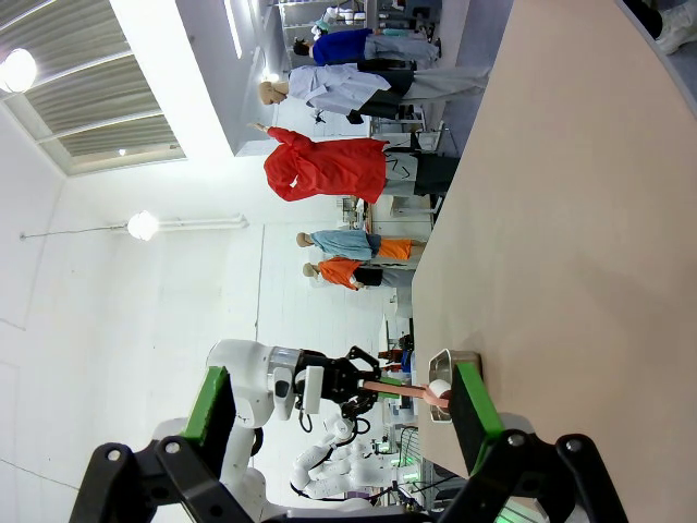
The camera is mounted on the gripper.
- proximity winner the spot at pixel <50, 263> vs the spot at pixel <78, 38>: the spot at pixel <78, 38>
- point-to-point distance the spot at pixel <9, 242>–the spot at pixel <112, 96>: 2.0 m
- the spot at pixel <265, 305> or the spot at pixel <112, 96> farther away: the spot at pixel <265, 305>
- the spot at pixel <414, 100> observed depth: 2.7 m
